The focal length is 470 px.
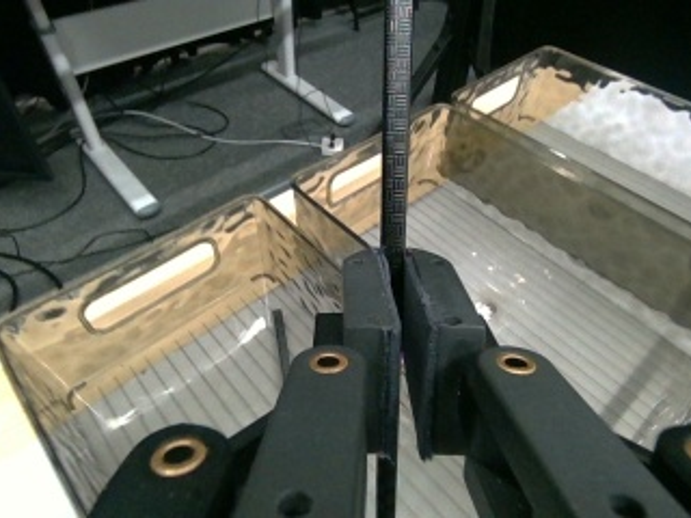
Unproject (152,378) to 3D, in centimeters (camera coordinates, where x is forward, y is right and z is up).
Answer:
(29.0, -11.9, -7.4)

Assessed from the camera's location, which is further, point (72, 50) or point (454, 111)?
point (72, 50)

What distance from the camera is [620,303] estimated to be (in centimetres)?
33.4

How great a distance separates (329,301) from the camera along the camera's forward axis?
11.37 inches

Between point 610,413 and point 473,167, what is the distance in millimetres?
208

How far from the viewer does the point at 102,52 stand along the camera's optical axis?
133.8cm

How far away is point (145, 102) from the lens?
5.392 feet

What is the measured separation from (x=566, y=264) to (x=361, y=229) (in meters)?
0.161

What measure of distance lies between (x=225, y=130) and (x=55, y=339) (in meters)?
1.402

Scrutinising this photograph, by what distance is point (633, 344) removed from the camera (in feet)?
1.027

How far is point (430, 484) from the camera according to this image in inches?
9.95

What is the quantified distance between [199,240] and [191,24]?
4.700 feet

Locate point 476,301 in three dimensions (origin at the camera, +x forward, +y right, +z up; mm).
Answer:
(336, 94, -30)

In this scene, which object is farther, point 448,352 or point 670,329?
point 670,329

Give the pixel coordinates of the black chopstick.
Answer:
(396, 139)

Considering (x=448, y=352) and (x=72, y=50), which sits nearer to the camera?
(x=448, y=352)

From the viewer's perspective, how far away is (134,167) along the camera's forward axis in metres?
1.430

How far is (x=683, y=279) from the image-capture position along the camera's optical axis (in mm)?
295
